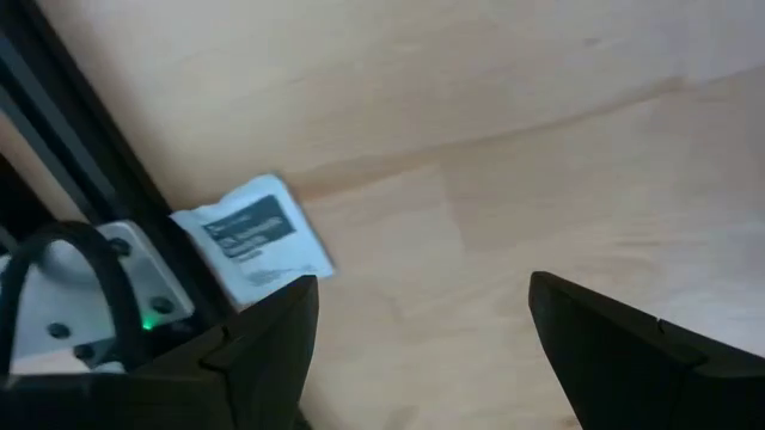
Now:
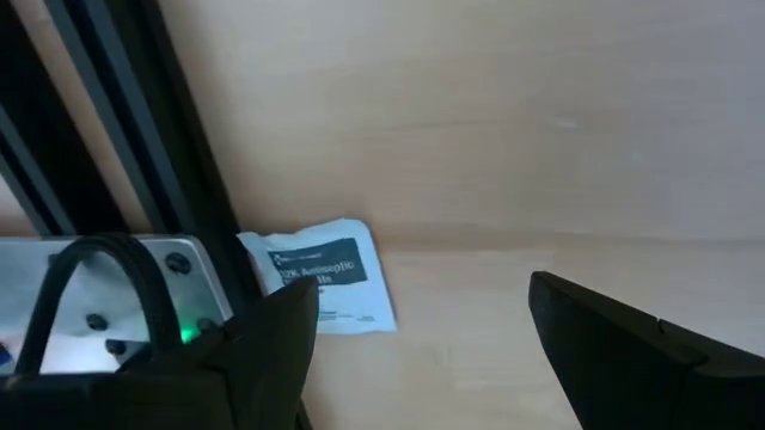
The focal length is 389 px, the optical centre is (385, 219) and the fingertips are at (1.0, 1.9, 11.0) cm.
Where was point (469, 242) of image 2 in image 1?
[371, 173]
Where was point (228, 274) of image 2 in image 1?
[169, 251]
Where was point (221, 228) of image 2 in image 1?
[154, 211]
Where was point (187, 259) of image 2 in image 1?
[127, 242]
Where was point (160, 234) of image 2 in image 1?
[98, 225]
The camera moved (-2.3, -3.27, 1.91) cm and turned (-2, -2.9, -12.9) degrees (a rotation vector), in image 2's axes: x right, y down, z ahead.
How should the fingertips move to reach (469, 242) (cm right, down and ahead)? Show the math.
In image 1: (371, 173)
Lens distortion: small
With the camera's turn undone = (371, 173) rotated by (2, 2.9, 12.9) degrees = (403, 160)
Disparity in y = 160 - 242 = -82 px
Pixels from centre = 160 - 219 = -59 px
Depth = (focal length * move down - pixels from centre * move ahead) / disparity = (389 * (-3.27) - (-59) * 1.91) / (-82) = (-1272.03 - (-112.69)) / (-82) = -1159.34 / (-82) = 14.1 cm
Right of the camera = (x - centre x) * depth / focal length = (469 - 385) * 14.1 / 389 = 3.0 cm
Down from the camera = (y - centre y) * depth / focal length = (242 - 219) * 14.1 / 389 = 0.8 cm
From the fingertips = (right, down, depth) - fingertips = (3.0, 0.8, 14.1) - (1.0, 1.9, 11.0) = (2.0, -1.1, 3.1) cm
Between the fingers? no
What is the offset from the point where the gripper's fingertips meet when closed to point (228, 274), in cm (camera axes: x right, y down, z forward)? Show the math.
In image 1: (169, 251)
Lens distortion: small
With the camera's turn undone = (169, 251) rotated by (2, 2.9, 12.9) degrees = (194, 191)
Disparity in y = 191 - 274 = -83 px
Pixels from centre = 191 - 219 = -28 px
Depth = (focal length * move down - pixels from centre * move ahead) / disparity = (389 * (-3.27) - (-28) * 1.91) / (-83) = (-1272.03 - (-53.48)) / (-83) = -1218.55 / (-83) = 14.7 cm
Right of the camera = (x - centre x) * depth / focal length = (228 - 385) * 14.7 / 389 = -5.9 cm
Down from the camera = (y - centre y) * depth / focal length = (274 - 219) * 14.7 / 389 = 2.1 cm
From the fingertips = (right, down, depth) - fingertips = (-5.9, 2.1, 14.7) - (1.0, 1.9, 11.0) = (-6.9, 0.2, 3.7) cm
Between the fingers? no
